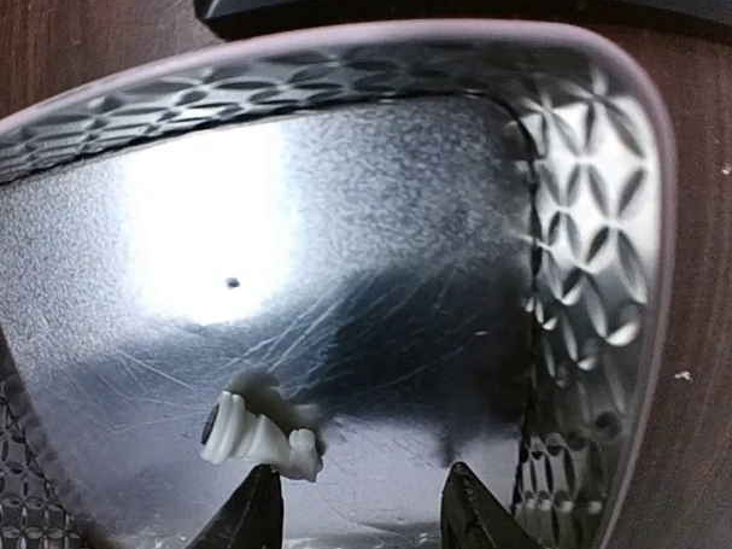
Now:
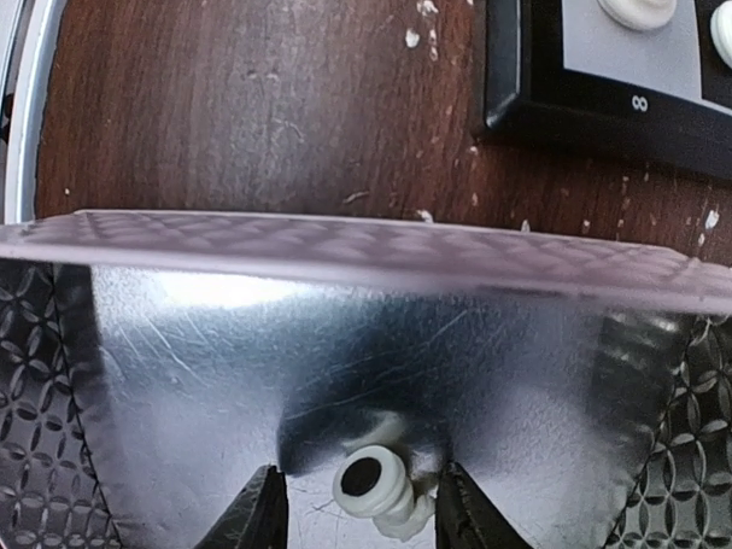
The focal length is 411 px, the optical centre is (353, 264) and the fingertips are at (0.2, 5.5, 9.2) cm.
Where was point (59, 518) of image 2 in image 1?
[14, 512]
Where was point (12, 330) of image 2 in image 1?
out of view
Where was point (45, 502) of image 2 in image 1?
out of view
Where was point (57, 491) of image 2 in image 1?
[8, 489]
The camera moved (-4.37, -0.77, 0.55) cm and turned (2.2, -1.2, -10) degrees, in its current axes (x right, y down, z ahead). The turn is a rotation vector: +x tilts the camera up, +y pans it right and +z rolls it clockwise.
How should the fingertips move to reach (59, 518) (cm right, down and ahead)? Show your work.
Match in image 1: (14, 512)
Lens distortion: too large to triangulate
Depth by eye ≈ 8.7 cm
Right of the camera ≈ -9.1 cm
Down from the camera ≈ 7.9 cm
Offset = (right, down, depth) - fingertips = (-9.1, 7.9, 8.7) - (0.2, 5.5, 9.2) = (-9.3, 2.4, -0.5) cm
Would the fingertips close on that exact spot? no
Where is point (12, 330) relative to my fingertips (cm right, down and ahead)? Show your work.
Match in image 1: out of view, so can't triangulate
Depth by eye ≈ 7.8 cm
Right of the camera ≈ -8.7 cm
Down from the camera ≈ 1.7 cm
Offset = (right, down, depth) - fingertips = (-8.7, 1.7, 7.8) - (0.2, 5.5, 9.2) = (-8.9, -3.8, -1.4) cm
Would the fingertips close on that exact spot? no
